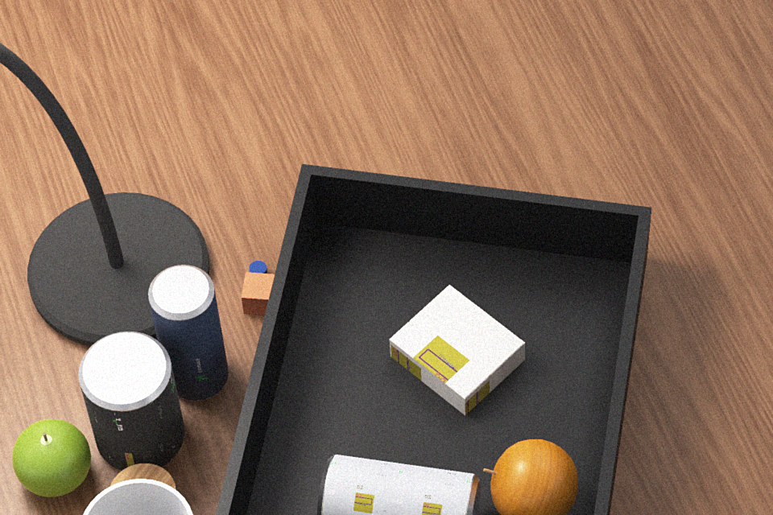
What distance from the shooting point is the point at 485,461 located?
2003 millimetres

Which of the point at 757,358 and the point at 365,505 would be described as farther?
the point at 757,358

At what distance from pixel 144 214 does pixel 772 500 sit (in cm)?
59.6

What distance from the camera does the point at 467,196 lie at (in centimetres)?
206.9

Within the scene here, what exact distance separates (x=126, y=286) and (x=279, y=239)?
0.142m

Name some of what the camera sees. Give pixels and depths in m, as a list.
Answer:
- block (256, 293): 2.076 m
- box (457, 349): 2.031 m

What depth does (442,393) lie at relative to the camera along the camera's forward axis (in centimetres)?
203.2

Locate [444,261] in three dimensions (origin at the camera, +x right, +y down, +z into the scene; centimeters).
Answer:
(5.1, 0.4, 211.5)

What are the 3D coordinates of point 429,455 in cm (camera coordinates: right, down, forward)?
(3.5, 16.3, 200.8)

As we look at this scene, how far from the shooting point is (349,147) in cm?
219.1

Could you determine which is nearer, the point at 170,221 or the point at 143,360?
the point at 143,360

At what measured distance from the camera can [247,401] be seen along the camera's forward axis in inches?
77.15

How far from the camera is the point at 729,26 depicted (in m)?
2.253

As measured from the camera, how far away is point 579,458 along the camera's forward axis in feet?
6.566

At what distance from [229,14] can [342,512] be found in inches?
22.56

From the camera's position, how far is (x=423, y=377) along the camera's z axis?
2.040m

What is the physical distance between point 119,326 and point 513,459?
371 mm
